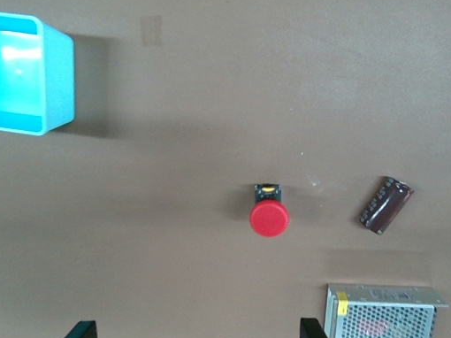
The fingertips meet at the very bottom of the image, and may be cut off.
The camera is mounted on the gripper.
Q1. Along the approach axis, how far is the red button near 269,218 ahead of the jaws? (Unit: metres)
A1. 0.176 m

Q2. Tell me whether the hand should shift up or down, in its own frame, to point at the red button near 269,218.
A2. up

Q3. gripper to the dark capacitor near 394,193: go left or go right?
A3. right

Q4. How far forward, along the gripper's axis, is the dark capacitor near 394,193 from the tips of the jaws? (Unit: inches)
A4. 8.3 in

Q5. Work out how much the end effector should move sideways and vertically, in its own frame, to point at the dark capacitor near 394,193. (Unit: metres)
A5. 0.197 m to the right, 0.049 m up

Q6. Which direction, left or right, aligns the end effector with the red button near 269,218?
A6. right

